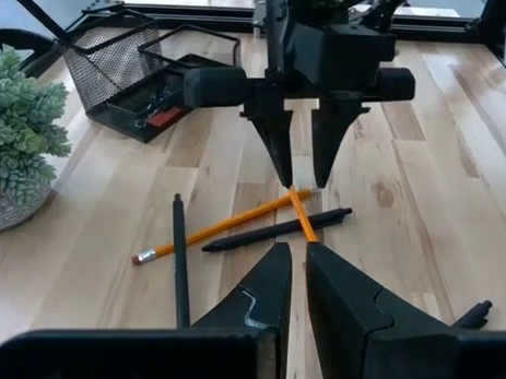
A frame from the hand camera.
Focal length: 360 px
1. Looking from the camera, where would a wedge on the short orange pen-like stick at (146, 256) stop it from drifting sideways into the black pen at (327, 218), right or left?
Right
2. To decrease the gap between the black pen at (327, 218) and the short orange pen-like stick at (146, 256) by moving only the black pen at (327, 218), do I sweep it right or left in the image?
Left
